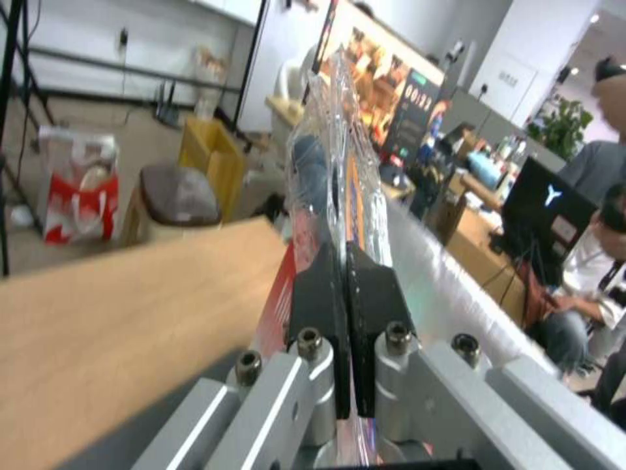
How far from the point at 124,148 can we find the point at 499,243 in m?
2.33

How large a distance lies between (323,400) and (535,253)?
1.68 metres

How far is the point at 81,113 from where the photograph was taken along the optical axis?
2.13 metres

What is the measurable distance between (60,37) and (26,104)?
0.57 metres

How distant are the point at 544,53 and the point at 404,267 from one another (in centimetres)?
532.5

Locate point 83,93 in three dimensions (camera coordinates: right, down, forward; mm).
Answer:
(-1606, -761, 2192)

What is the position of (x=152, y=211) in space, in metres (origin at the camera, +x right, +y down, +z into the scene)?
(-0.579, -0.072, 1.137)

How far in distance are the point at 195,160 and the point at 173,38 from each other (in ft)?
3.68

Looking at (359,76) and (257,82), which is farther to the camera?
(257,82)

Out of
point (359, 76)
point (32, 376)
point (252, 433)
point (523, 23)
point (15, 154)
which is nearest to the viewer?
point (252, 433)

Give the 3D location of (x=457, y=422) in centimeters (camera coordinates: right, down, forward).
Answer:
(3.3, 3.2, 7.3)

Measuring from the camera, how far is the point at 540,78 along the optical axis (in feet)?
14.47

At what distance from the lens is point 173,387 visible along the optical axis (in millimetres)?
458

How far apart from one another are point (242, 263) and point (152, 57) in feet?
7.62

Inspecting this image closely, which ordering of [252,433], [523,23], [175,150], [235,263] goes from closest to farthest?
[252,433] → [235,263] → [175,150] → [523,23]

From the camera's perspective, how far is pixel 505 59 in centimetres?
464.2

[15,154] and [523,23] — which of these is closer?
[15,154]

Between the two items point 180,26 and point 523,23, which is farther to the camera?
point 523,23

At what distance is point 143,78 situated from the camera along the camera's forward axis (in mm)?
2437

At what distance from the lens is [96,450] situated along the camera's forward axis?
372 millimetres

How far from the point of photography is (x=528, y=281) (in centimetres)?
136.6

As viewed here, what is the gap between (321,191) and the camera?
6.50 inches

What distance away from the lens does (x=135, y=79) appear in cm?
239.7
